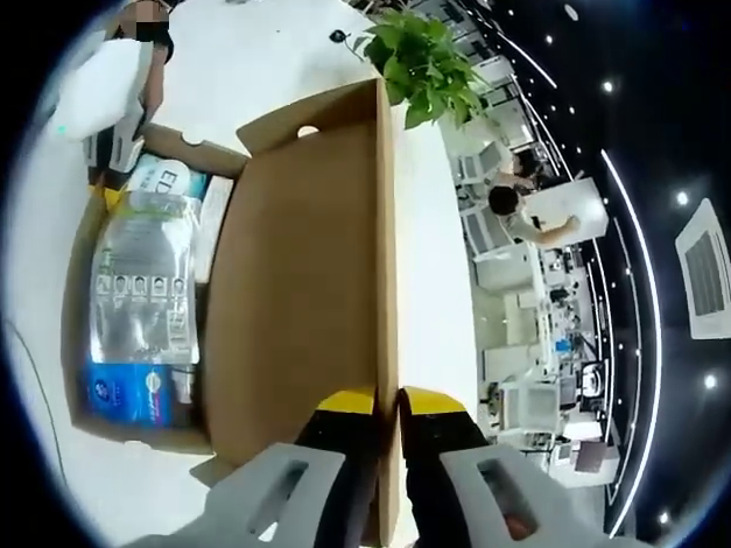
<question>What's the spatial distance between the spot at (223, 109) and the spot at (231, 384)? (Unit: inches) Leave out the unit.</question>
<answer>15.7</answer>
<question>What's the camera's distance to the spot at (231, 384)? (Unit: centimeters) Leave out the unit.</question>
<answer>14.8</answer>
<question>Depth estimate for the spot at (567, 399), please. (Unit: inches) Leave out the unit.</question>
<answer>70.4</answer>
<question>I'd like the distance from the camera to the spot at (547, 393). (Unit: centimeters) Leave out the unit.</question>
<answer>129.9</answer>
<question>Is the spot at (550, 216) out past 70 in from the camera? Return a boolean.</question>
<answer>true</answer>
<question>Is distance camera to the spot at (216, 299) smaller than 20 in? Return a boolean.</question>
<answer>true</answer>
